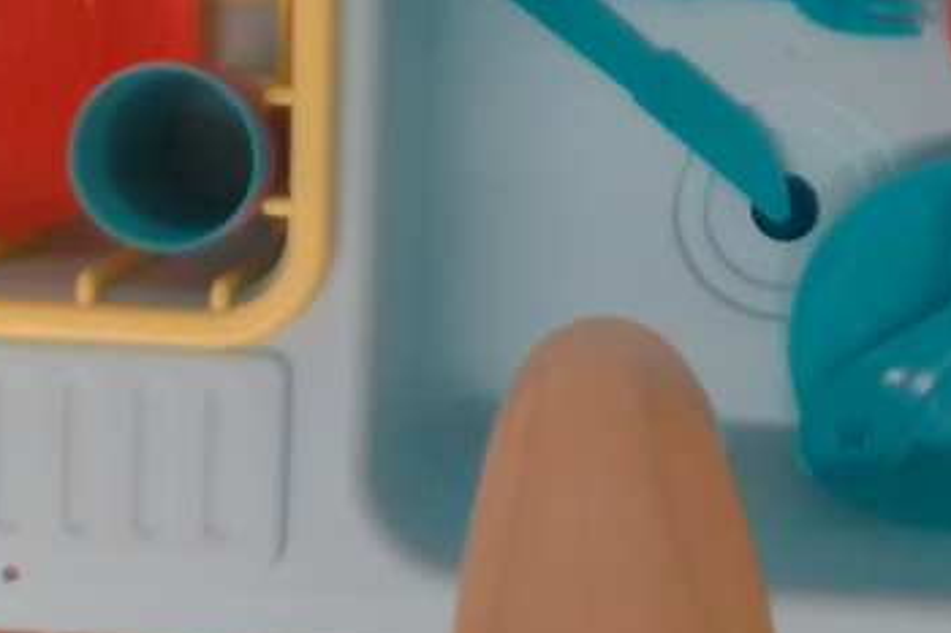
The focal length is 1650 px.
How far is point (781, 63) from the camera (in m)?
0.435
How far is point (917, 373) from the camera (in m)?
0.423
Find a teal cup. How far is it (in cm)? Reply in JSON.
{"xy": [172, 145], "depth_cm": 41.3}
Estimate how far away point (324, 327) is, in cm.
38.2
